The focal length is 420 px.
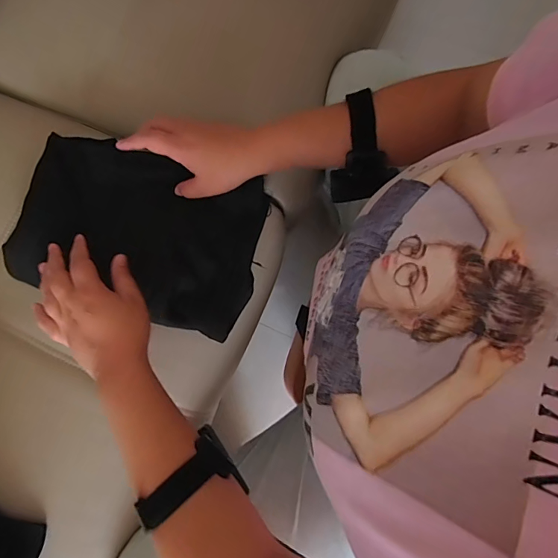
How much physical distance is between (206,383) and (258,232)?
0.610 ft

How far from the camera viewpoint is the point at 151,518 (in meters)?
0.314

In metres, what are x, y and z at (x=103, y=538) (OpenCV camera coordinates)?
(-0.186, 0.268, 0.447)

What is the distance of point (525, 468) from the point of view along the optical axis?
182 millimetres

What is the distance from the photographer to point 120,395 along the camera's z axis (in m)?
0.342

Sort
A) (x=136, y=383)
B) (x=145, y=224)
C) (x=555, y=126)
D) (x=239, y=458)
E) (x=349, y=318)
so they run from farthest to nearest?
1. (x=239, y=458)
2. (x=145, y=224)
3. (x=136, y=383)
4. (x=349, y=318)
5. (x=555, y=126)

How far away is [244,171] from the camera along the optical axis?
414 millimetres

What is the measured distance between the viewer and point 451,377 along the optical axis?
0.211 meters

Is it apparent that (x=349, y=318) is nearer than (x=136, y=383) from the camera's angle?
Yes

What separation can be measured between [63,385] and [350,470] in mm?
360

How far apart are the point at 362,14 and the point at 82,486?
691mm

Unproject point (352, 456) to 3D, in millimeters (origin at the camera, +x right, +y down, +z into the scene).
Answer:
(35, 88, 232)

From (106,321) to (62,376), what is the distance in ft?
0.497

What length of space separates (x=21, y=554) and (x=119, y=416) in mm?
209

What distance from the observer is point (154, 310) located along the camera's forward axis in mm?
456

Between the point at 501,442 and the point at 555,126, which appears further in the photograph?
the point at 555,126

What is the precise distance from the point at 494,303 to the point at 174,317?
333 mm

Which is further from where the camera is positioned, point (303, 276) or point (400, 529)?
point (303, 276)

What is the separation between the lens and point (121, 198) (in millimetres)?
454

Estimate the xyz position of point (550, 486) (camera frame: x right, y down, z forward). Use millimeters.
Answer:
(95, 73, 175)

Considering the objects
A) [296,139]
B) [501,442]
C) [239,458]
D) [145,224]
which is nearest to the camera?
[501,442]

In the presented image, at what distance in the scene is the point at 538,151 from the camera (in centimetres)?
20.9

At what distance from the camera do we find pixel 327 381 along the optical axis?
0.259 m
